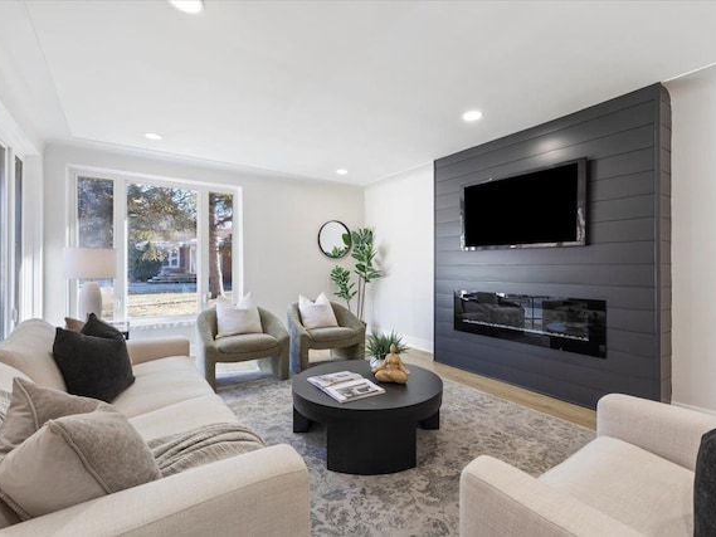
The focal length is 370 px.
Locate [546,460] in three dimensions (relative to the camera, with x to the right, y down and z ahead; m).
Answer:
(1.11, 1.13, 2.13)

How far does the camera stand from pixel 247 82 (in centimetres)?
261

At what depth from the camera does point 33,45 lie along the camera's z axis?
2246 millimetres

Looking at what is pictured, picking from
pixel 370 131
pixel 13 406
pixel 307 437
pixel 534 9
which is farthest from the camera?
pixel 370 131

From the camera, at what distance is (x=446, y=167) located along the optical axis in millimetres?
4282

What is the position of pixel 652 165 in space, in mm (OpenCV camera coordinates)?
(2130, -746, 2591)

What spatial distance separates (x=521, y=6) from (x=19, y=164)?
432cm

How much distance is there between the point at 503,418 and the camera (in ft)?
8.96

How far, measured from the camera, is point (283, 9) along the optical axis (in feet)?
6.17

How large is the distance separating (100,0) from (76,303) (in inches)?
132

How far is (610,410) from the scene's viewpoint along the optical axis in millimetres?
1500

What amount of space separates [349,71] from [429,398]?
2157mm

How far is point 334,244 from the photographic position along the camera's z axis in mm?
5817

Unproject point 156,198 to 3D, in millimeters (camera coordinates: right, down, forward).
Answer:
(-2491, -874, 4607)

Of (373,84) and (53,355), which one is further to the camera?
(373,84)

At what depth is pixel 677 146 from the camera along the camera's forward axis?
2.66m

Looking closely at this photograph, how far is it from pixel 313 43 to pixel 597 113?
230 centimetres

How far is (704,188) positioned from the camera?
2548 millimetres

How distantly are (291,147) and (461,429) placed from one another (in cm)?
320

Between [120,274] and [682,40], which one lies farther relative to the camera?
[120,274]

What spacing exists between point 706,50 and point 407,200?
3.38 metres

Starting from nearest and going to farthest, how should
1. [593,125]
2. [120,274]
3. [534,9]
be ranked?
[534,9], [593,125], [120,274]
